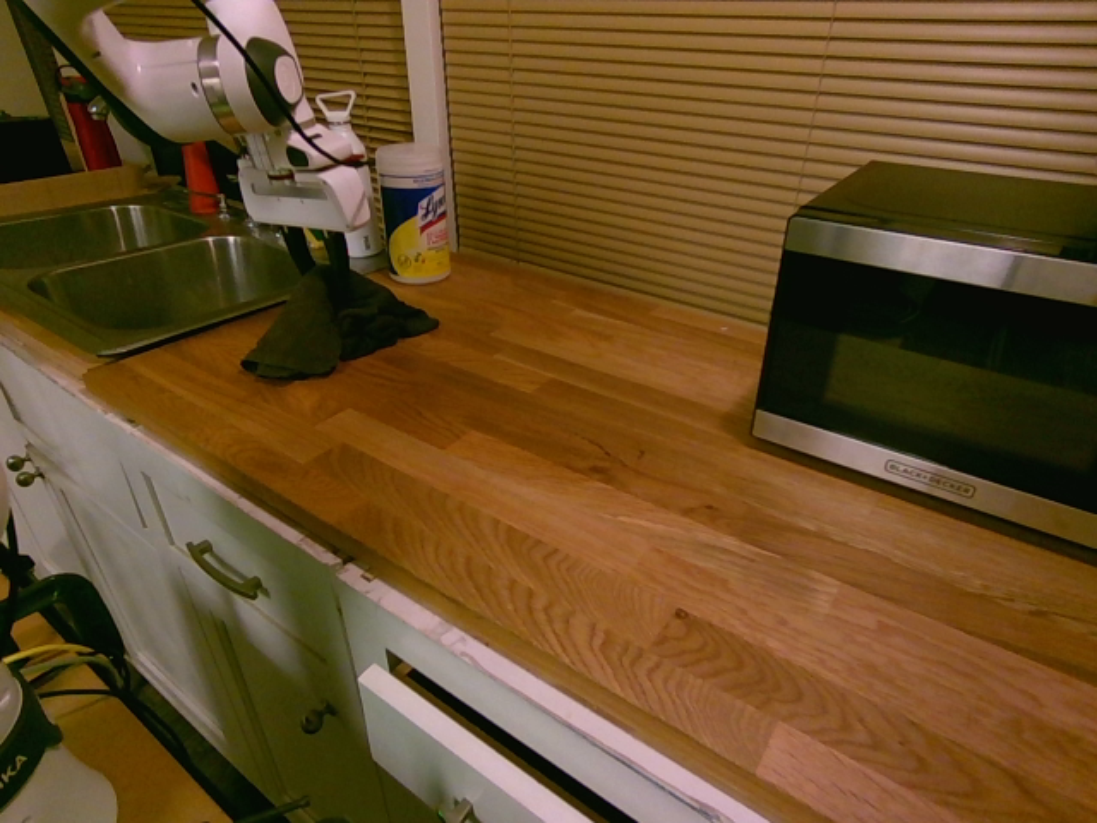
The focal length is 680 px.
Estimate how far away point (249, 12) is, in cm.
70.7
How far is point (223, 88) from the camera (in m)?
0.668
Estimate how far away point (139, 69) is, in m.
0.660
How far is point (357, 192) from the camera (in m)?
0.812
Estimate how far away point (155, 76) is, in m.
0.664
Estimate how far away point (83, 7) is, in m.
0.519
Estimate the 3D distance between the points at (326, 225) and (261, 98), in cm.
17.8
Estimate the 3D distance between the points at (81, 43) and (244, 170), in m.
0.289
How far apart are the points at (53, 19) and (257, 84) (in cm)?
16.9
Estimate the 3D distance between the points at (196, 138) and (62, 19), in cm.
17.7
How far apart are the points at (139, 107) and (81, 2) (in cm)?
16.6
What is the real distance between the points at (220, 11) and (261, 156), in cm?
14.8
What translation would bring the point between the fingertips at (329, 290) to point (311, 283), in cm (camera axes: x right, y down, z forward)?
-2.5, -0.9, -0.1
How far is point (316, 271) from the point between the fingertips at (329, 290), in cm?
3.2
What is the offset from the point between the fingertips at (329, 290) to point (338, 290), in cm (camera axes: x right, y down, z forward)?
2.0, 0.5, -2.8
